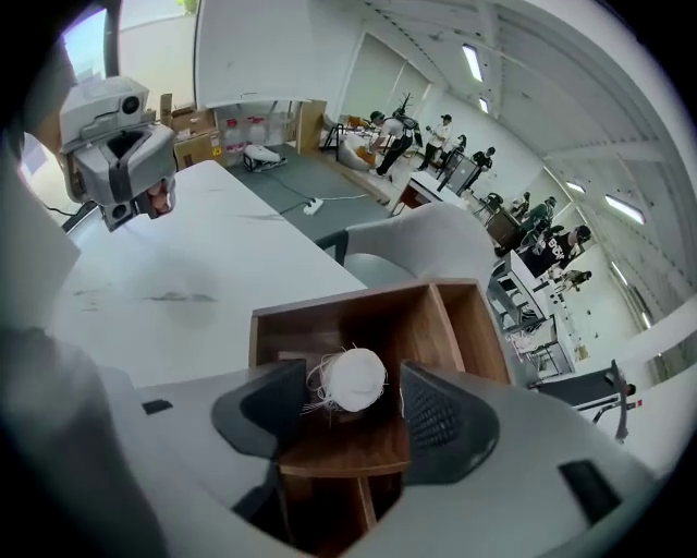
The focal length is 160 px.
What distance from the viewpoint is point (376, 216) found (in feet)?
5.210

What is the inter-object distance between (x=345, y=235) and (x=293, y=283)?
30.8 cm

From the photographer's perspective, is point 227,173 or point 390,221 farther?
point 390,221

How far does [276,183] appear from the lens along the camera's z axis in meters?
1.449

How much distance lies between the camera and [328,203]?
1.471 m

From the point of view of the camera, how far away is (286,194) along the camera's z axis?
1.392 metres

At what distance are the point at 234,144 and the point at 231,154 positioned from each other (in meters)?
0.117

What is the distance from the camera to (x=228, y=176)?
0.871ft

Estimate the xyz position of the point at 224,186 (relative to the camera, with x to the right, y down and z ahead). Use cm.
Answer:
(-24.7, -18.4, 24.8)

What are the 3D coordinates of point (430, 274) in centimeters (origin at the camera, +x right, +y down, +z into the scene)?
(26.8, -2.2, 52.1)

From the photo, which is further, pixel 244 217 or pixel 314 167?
pixel 314 167

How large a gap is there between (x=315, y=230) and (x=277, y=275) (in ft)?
3.759

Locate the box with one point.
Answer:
(338, 326)

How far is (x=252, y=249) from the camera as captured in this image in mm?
202

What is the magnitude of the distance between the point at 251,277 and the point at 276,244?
0.197 ft

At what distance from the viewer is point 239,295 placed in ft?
0.550

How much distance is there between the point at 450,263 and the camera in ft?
1.498

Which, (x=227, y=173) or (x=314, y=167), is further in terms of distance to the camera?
(x=314, y=167)
